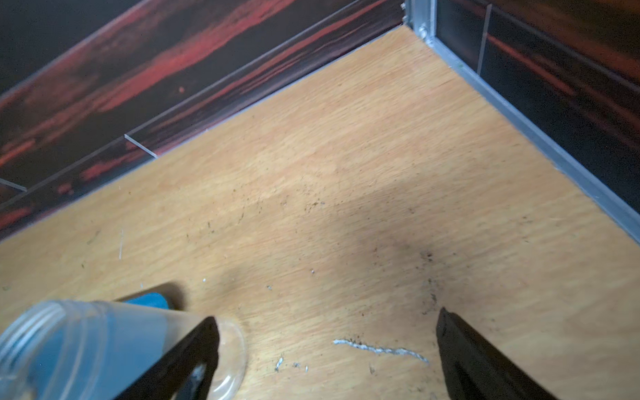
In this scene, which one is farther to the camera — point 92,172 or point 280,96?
point 92,172

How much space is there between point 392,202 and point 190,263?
225 millimetres

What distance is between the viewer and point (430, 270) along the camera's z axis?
17.0 centimetres

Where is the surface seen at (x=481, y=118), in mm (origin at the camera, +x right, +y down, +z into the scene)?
(153, -72, 213)

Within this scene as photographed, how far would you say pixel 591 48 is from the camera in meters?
0.17

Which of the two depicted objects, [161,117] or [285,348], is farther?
[161,117]

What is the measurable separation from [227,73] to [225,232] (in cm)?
23.9

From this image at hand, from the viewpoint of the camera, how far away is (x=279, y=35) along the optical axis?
335 millimetres

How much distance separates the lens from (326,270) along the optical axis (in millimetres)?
199

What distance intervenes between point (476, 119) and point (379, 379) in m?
0.22

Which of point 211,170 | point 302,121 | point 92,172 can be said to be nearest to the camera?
point 302,121

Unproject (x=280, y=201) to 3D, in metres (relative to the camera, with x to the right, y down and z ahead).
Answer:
(-0.043, 0.001, 0.256)

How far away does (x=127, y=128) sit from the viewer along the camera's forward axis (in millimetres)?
387

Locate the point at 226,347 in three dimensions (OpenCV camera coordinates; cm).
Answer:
(-7.8, 11.6, 19.8)

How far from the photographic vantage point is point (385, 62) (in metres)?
0.30

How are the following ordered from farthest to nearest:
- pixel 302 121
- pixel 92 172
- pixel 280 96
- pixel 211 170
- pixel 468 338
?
pixel 92 172
pixel 280 96
pixel 211 170
pixel 302 121
pixel 468 338

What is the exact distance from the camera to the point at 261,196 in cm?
27.0

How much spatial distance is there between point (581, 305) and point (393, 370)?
117 millimetres

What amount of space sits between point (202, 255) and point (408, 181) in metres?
0.23

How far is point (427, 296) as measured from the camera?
16.3 centimetres

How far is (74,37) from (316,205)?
0.36 metres

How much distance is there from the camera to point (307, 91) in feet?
1.10

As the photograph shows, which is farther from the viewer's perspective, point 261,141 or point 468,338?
point 261,141
